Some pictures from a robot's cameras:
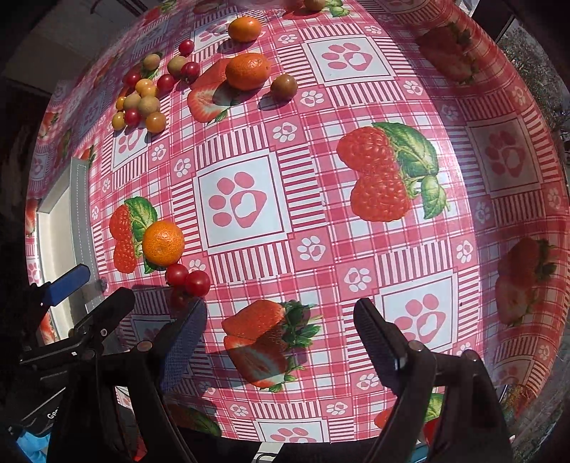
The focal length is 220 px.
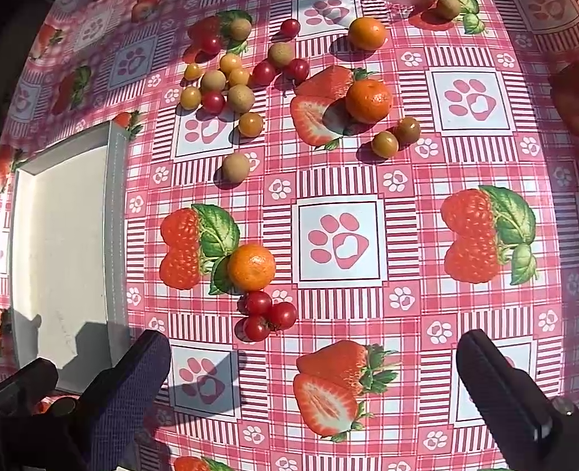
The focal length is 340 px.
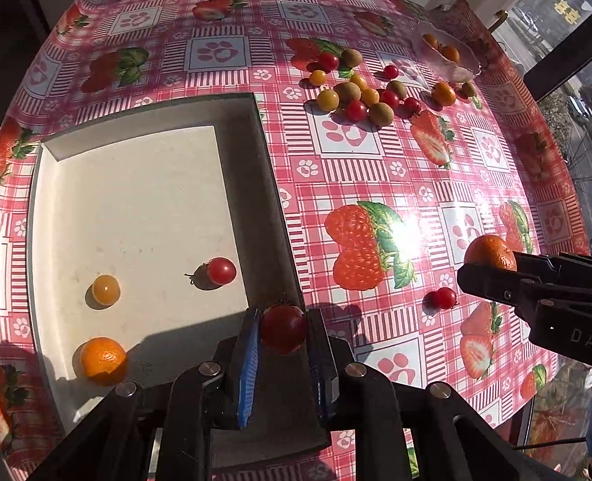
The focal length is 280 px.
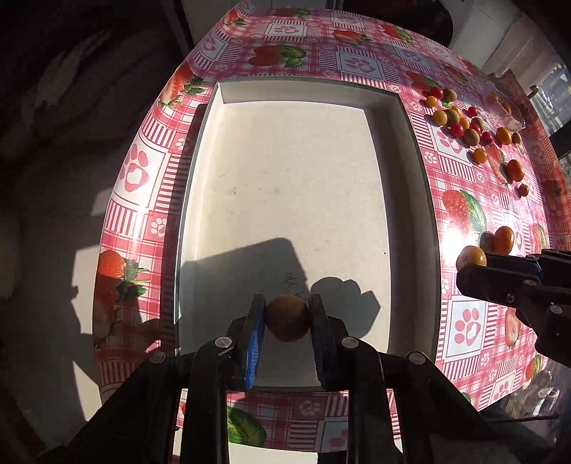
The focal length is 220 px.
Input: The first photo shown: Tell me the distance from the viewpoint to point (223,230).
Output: 172 millimetres
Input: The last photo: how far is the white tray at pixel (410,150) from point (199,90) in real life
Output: 263 millimetres
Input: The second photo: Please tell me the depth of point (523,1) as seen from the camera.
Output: 246 millimetres
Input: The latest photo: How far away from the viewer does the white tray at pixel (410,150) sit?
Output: 188 millimetres
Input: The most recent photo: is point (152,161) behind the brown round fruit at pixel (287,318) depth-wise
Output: yep
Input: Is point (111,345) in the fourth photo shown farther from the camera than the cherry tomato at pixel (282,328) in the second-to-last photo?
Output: yep
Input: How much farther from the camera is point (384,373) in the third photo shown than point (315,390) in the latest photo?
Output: 80 millimetres
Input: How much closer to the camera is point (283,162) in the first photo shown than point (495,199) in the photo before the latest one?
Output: 140 millimetres
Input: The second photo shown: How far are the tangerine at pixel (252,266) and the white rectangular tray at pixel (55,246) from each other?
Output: 291 millimetres
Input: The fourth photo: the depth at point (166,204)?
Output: 190 millimetres
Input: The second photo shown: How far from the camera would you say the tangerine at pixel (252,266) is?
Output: 258 millimetres
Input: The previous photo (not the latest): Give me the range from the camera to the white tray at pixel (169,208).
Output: 209 millimetres
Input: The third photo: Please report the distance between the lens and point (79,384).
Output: 154 millimetres
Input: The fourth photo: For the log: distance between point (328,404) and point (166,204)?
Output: 244 millimetres
